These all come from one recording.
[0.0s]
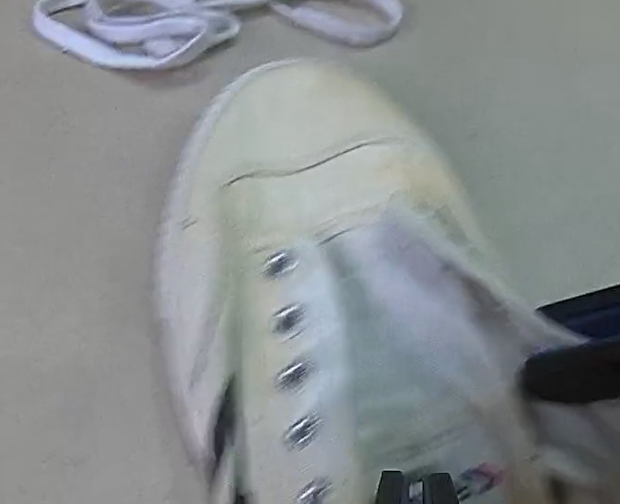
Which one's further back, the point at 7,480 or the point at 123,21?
The point at 123,21 is the more distant one.
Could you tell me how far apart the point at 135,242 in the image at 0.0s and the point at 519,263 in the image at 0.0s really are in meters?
~0.146 metres
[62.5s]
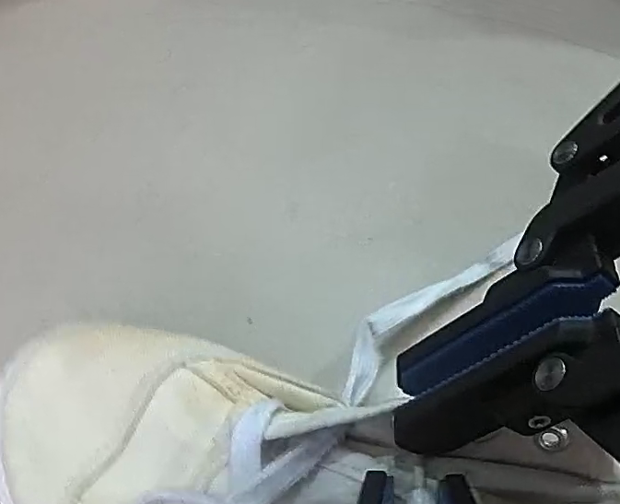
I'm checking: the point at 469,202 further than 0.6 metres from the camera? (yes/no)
No
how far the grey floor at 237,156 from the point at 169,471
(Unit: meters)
Around 0.202 metres, point to point.
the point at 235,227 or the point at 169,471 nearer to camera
Looks like the point at 169,471.
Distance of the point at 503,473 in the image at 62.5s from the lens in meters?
Maybe 0.162 metres.
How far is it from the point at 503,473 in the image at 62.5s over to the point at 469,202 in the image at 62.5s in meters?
Just about 0.174 metres.
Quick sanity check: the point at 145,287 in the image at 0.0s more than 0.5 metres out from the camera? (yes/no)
No
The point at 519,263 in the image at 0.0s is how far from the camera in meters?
I'd estimate 0.264 metres.
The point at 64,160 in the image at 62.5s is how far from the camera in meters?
About 0.342 metres from the camera.
